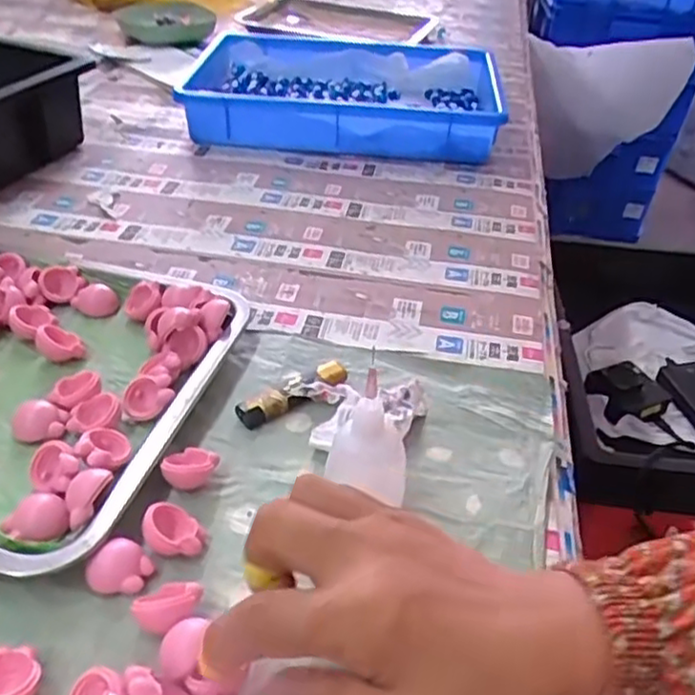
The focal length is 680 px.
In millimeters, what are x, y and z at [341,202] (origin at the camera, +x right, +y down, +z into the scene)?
(-6, -142, 670)

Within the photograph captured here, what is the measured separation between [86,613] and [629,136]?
4.726 ft

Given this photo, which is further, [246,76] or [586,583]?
[246,76]

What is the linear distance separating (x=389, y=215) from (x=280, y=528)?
43.8 cm

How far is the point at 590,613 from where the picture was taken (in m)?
0.278

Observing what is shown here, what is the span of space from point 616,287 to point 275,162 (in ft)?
1.851

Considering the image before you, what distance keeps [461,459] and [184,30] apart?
89.1cm

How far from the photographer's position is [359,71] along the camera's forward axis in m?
0.879

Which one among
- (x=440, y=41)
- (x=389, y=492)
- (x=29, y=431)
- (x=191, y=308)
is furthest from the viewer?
(x=440, y=41)

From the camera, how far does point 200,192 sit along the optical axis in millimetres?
676

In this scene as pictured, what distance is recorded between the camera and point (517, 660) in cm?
25.8

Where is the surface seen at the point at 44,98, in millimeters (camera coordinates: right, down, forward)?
(-296, -243, 664)

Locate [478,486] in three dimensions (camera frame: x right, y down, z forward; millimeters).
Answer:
(78, 83, 406)

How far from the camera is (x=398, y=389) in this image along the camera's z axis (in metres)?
0.454

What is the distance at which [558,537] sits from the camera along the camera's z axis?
15.12 inches

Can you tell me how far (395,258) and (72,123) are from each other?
384mm

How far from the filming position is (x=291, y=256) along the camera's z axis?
59.3cm

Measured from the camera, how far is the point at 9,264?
0.528 m

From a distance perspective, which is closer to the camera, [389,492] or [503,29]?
[389,492]

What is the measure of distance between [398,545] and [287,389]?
18.9 centimetres

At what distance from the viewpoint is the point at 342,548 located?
276 mm

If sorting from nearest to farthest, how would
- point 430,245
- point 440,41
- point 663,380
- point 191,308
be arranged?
point 191,308, point 430,245, point 663,380, point 440,41
